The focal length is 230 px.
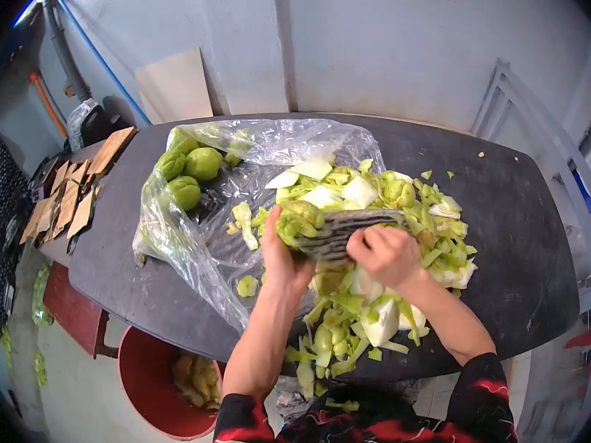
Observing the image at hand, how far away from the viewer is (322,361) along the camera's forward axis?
1.117ft

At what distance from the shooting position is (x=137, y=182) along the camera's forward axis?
62.5 centimetres

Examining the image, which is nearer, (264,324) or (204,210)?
(264,324)

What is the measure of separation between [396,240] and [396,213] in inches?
4.22

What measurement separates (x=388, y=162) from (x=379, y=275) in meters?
0.413

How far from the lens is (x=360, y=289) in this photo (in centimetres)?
37.0

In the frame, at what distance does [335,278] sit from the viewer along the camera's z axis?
388 millimetres

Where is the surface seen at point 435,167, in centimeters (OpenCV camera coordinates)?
(39.9, -15.5, 54.9)

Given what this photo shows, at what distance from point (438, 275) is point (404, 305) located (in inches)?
3.61

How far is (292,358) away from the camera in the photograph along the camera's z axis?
1.140 feet

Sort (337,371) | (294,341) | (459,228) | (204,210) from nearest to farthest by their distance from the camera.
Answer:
(337,371)
(294,341)
(459,228)
(204,210)

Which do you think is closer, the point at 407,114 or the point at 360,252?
the point at 360,252

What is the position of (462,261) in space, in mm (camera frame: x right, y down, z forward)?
(364, 89, 391)

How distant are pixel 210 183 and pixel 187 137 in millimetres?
145

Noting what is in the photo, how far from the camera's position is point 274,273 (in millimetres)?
300

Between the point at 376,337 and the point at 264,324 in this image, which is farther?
the point at 376,337

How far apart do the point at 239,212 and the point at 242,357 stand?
1.067 ft

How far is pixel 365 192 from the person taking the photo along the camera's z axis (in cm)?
42.6

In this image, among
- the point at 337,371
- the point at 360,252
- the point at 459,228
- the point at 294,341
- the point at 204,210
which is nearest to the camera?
the point at 360,252

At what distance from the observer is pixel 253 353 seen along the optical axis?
294 millimetres

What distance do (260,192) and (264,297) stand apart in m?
0.314

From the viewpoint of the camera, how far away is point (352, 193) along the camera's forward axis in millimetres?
440

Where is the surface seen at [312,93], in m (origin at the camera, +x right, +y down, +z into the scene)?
(0.111, -0.856, 1.345)
